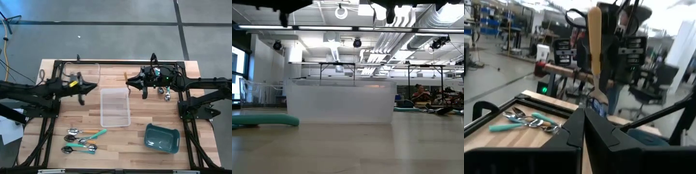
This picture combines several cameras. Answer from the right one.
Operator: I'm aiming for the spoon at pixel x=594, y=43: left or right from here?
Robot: right
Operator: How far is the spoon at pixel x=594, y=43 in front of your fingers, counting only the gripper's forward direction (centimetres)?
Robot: 14.7 cm
